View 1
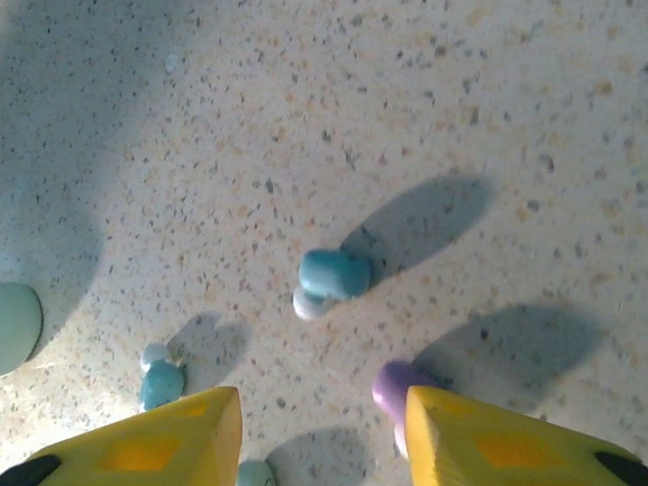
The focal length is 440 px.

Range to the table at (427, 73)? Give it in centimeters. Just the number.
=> 12.2
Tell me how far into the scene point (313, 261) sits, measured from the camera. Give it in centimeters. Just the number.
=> 12.7
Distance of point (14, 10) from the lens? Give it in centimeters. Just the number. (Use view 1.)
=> 23.9
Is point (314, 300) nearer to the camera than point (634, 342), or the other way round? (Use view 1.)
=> point (634, 342)
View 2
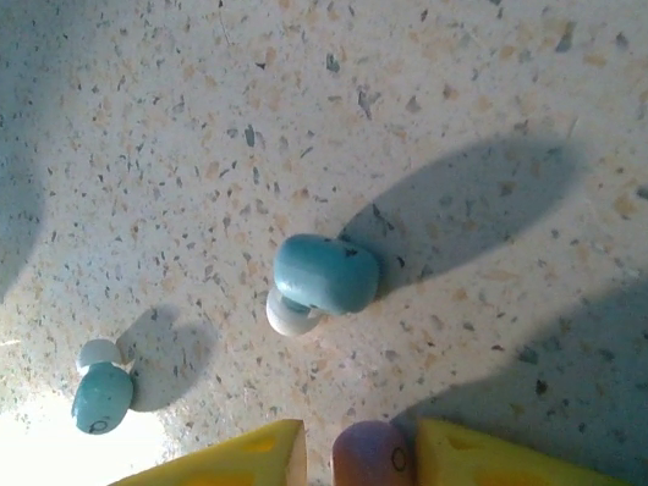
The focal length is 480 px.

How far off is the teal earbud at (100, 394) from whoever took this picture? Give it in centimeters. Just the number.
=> 13.7
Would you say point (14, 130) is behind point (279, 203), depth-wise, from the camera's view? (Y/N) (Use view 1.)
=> Y
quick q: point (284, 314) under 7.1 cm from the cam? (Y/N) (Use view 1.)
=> N
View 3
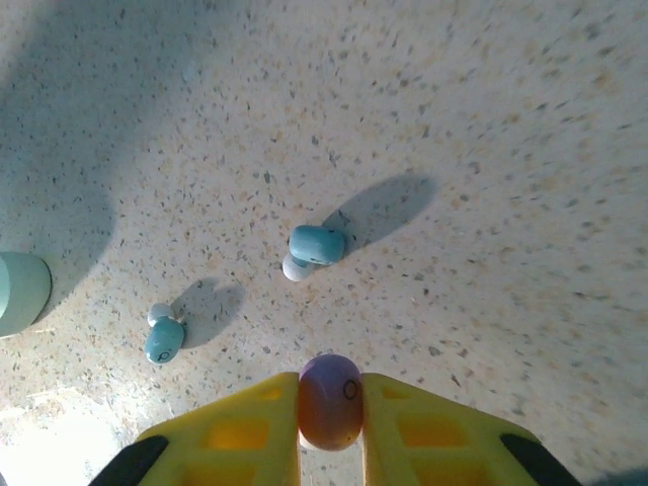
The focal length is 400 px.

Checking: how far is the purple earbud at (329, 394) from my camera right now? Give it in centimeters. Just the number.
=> 8.6
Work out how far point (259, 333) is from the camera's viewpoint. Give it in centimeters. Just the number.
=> 17.2
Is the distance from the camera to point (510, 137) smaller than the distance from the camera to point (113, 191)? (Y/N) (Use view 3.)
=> Y
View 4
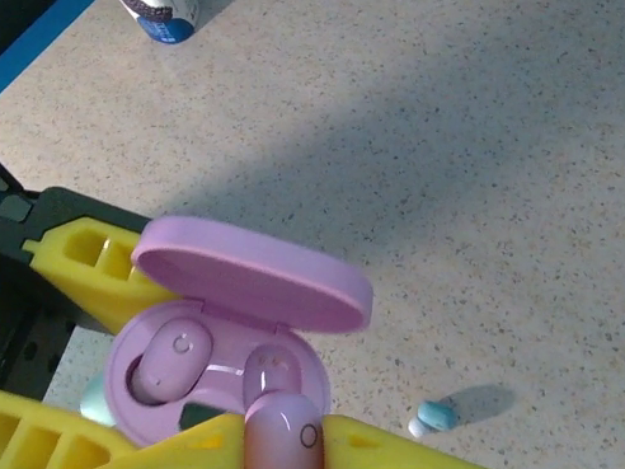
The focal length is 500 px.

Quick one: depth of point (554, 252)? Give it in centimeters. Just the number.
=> 33.2
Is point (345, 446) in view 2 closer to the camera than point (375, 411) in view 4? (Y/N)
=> Y
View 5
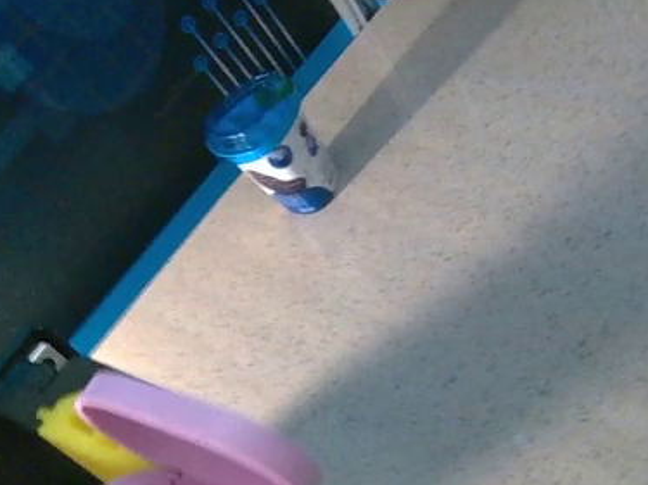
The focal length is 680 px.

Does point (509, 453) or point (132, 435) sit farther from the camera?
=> point (509, 453)
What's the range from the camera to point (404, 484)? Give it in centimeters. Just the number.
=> 40.8
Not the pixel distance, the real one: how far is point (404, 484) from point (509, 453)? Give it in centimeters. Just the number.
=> 6.8
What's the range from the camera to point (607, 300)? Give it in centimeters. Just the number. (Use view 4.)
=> 31.2
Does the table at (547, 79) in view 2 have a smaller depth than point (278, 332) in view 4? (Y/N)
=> Y
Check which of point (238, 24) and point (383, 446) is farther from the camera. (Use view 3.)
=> point (238, 24)
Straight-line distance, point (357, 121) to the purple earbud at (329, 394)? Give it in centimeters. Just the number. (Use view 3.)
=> 10.6
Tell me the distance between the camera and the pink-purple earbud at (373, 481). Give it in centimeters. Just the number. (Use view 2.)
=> 8.3
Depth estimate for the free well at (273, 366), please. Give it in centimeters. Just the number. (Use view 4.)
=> 11.9
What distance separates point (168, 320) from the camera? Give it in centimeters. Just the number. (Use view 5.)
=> 66.5
